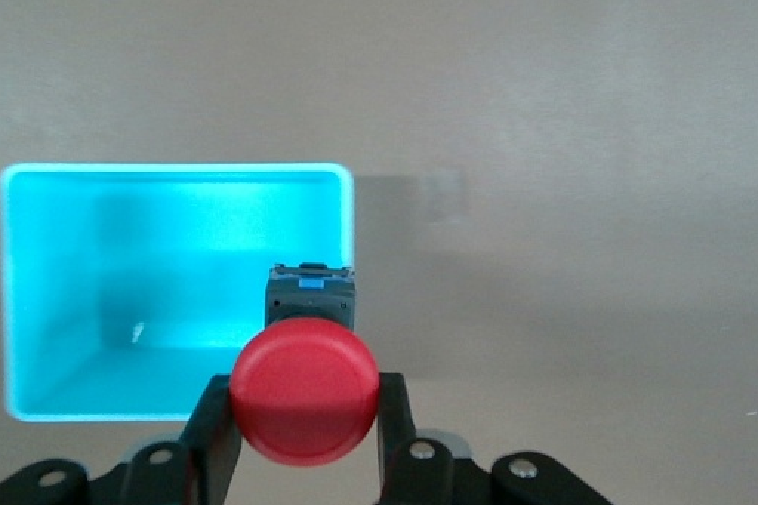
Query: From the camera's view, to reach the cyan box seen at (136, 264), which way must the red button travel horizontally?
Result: left
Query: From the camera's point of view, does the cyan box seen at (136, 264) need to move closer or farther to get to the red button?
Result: closer
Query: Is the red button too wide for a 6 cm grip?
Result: no
